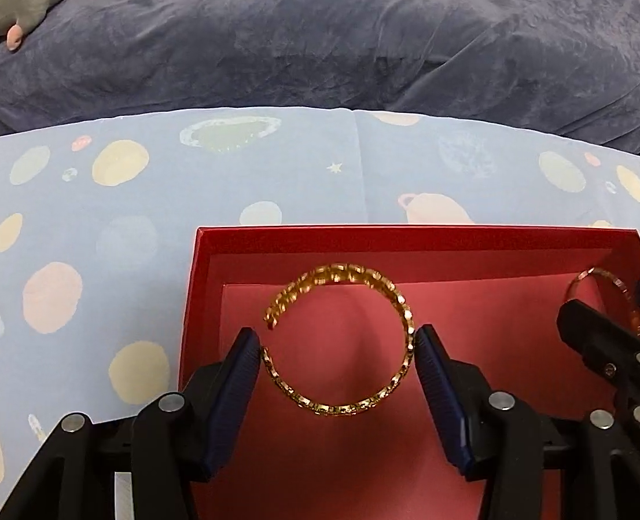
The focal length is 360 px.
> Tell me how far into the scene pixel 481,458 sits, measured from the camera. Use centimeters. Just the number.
6.0
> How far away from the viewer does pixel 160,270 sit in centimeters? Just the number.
18.2
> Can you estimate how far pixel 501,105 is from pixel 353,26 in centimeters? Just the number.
36.6
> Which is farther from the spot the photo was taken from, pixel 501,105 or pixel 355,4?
pixel 501,105
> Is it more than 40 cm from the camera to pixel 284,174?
no
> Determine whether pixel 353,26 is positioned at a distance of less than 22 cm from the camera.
no
